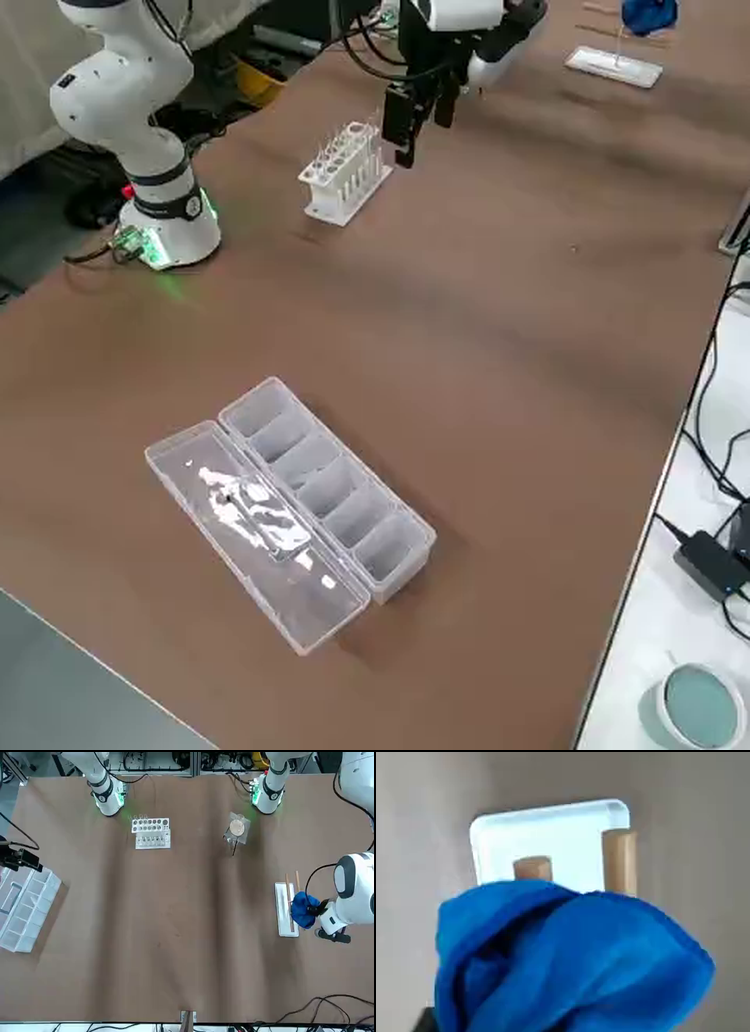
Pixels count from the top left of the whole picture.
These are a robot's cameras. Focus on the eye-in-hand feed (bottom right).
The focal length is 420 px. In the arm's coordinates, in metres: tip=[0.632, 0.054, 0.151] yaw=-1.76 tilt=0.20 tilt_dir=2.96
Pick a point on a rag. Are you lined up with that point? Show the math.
Rag: at (560, 1001)
Going straight down, the gripper lands at: (490, 1029)
Gap right in the picture: about 0.024 m
Gap up in the picture: about 0.025 m
Picture right, in the arm's axes = (cos(yaw), sin(yaw)) = (cos(-1.76), sin(-1.76)) = (-0.188, -0.982)
Picture up, in the arm's axes = (-sin(yaw), cos(yaw)) = (0.982, -0.188)
Move = gap right * picture right + gap up * picture up = 0.024 * (-0.188, -0.982) + 0.025 * (0.982, -0.188) = (0.020, -0.028) m
Goal = tip + move = (0.632, 0.054) + (0.020, -0.028) = (0.652, 0.026) m
Length of the move = sqrt(0.020^2 + (-0.028)^2) = 0.034 m
Lined up (within 0.02 m)? 0.034 >= 0.02, so no
